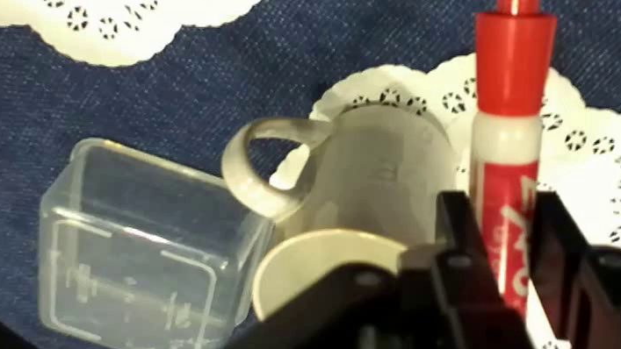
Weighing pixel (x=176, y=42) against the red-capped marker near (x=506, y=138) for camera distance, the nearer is the red-capped marker near (x=506, y=138).
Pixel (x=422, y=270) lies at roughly 13 centimetres from the camera.
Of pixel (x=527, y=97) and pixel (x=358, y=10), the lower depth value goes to pixel (x=527, y=97).
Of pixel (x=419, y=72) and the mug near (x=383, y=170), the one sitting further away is pixel (x=419, y=72).
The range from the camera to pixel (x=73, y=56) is 38 centimetres.
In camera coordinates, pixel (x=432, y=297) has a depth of 12 centimetres.
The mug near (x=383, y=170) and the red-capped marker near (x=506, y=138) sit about 14 centimetres from each other.
